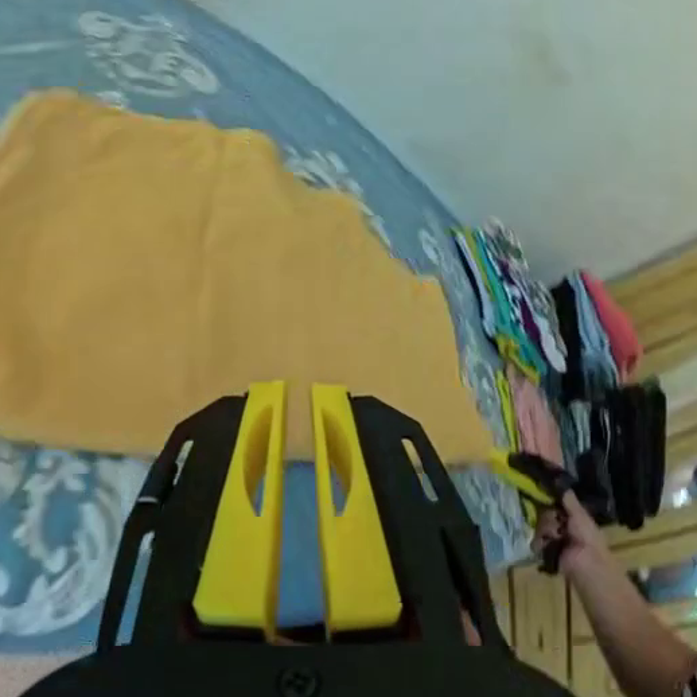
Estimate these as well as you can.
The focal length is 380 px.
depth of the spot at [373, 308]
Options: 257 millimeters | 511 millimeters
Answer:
511 millimeters
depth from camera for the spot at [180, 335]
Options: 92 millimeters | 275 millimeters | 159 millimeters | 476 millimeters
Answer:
275 millimeters
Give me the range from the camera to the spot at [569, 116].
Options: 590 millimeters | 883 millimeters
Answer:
883 millimeters
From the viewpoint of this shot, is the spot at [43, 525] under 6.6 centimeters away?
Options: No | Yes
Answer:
No
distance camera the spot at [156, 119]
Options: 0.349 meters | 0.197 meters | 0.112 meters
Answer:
0.349 meters
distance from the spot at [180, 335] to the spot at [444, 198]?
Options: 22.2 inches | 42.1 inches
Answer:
42.1 inches
